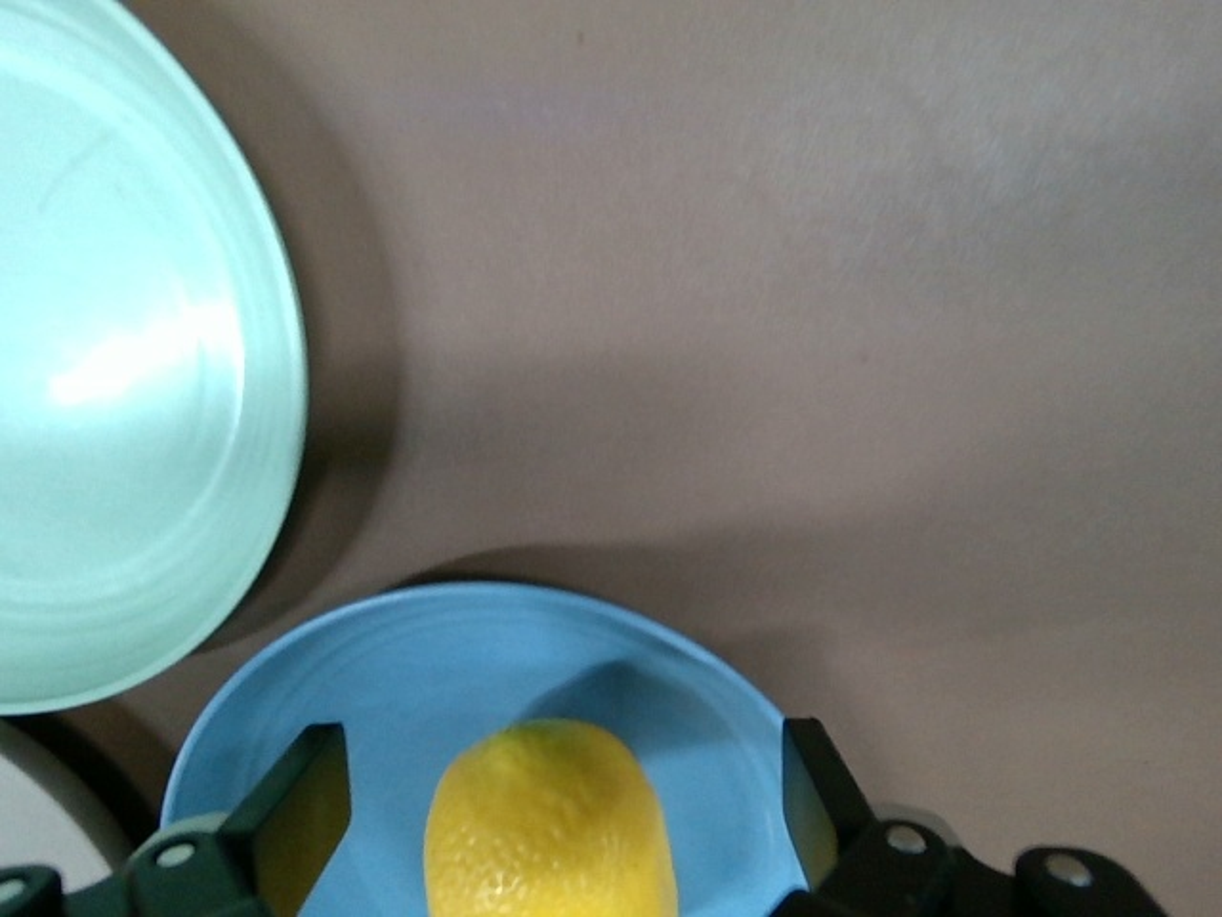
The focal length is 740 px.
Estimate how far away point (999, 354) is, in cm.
18.2
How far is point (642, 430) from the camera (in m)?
0.193
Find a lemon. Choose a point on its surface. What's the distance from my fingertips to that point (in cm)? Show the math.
Where the fingertips would meet: at (567, 730), depth: about 16.4 cm
Lemon: at (550, 828), depth: about 16.5 cm
Ahead = object depth - fingertip depth = 16.5 - 16.4 = 0.1 cm
Right of the fingertips: about -0.4 cm
Down from the fingertips: about 2.2 cm
Total distance = sqrt(ahead^2 + right^2 + down^2) = sqrt(0.1^2 + (-0.4)^2 + 2.2^2) = 2.2 cm
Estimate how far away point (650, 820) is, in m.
0.181
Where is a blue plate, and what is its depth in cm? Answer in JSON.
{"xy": [384, 669], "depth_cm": 20.6}
